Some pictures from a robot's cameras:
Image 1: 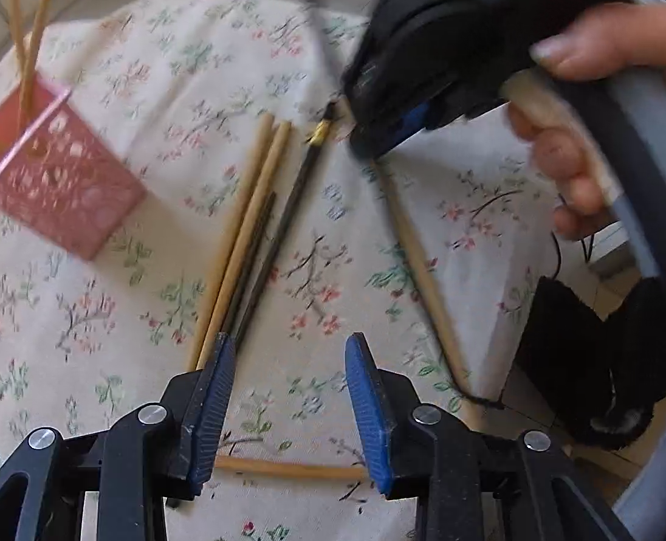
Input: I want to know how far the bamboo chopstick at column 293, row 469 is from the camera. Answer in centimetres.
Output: 17.5 centimetres
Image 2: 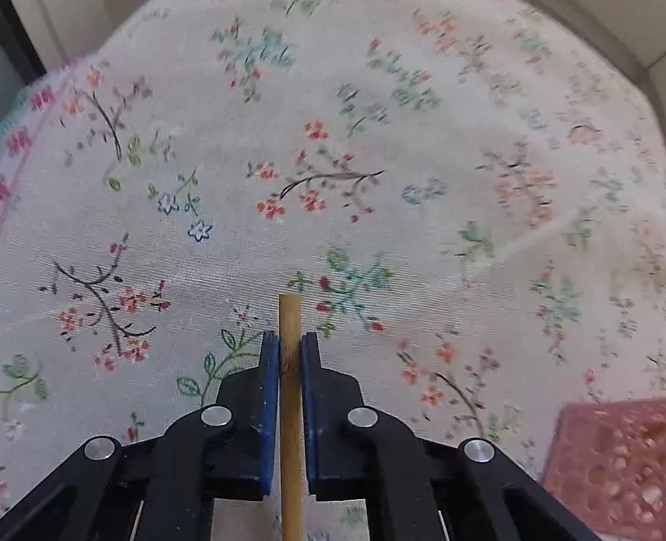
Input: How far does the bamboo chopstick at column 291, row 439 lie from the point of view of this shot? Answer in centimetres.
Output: 11.9 centimetres
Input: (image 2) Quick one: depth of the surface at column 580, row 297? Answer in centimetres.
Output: 19.3 centimetres
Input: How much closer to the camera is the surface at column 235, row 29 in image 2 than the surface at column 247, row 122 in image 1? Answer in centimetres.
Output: 7.6 centimetres
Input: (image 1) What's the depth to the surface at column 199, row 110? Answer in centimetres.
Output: 24.8 centimetres
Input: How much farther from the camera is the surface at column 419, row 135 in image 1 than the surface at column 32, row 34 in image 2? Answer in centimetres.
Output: 10.5 centimetres
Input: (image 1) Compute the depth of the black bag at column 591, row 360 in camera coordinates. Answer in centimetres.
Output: 33.3 centimetres
